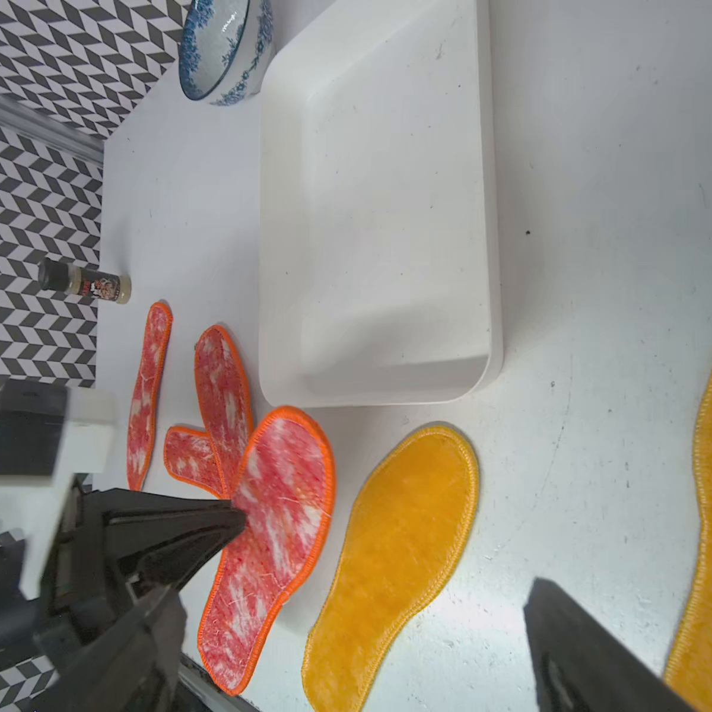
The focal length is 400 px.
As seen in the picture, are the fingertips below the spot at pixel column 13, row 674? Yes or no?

no

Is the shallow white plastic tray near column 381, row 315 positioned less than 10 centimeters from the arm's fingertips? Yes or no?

no

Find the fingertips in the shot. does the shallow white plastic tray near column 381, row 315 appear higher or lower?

higher

